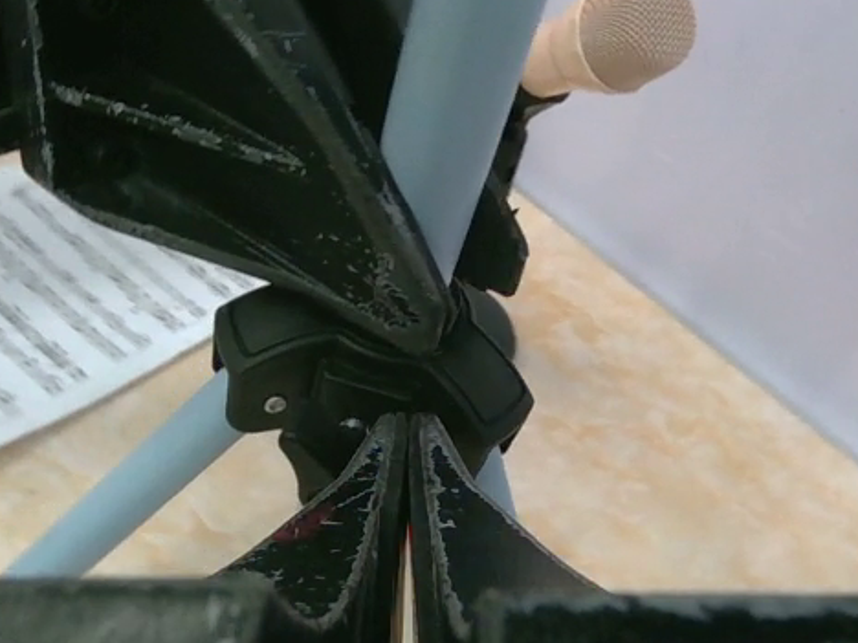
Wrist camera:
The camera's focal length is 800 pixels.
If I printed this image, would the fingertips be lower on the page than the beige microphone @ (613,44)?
Yes.

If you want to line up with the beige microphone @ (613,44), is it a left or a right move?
Right.

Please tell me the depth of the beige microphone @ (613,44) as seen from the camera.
Approximately 331 mm.

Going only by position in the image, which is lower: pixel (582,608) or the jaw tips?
Pixel (582,608).

